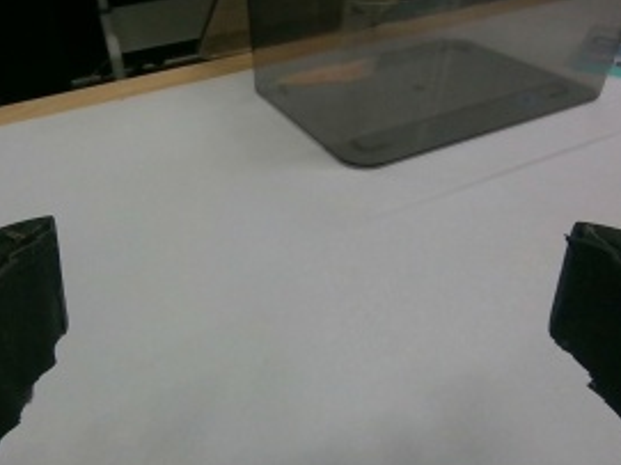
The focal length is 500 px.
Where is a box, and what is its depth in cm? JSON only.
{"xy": [427, 42], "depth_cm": 27.2}
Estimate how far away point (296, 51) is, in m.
0.32
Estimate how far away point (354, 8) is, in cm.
25.7
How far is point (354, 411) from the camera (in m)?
0.18
